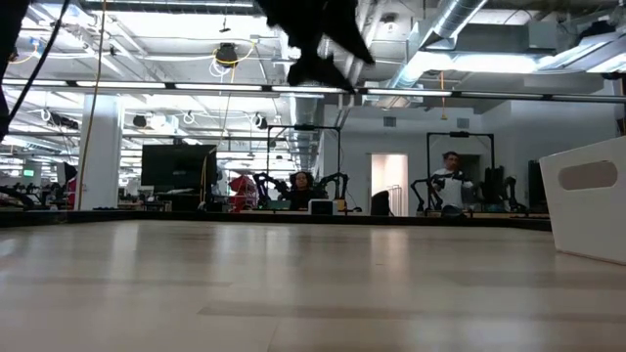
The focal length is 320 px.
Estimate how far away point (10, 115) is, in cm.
40.9
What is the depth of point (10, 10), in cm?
39.1
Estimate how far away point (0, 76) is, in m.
0.399
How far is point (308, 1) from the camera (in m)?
0.343
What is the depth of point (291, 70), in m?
0.447
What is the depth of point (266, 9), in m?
0.407
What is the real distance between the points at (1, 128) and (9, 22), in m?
0.131
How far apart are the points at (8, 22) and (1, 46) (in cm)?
3.1
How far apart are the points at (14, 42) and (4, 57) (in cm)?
2.3
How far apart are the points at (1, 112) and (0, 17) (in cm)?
11.4
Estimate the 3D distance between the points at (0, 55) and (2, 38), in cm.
2.0
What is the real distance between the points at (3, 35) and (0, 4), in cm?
3.5
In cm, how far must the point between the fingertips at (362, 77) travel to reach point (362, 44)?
4.2
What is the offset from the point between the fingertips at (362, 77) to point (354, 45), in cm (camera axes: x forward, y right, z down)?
-3.5, -1.4, -2.6
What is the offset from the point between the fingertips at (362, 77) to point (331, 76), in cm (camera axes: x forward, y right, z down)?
2.7, -3.8, -1.0
